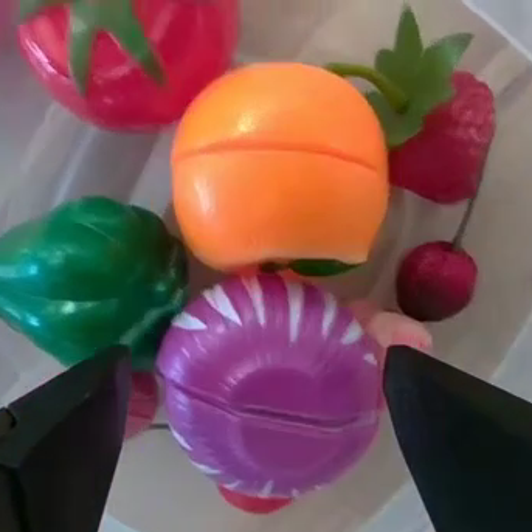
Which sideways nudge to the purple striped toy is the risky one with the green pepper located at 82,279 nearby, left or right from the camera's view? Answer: left
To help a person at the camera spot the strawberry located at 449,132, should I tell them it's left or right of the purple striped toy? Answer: right
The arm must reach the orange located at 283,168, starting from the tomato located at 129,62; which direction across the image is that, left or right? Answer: right
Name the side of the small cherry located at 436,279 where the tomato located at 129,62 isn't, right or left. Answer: right
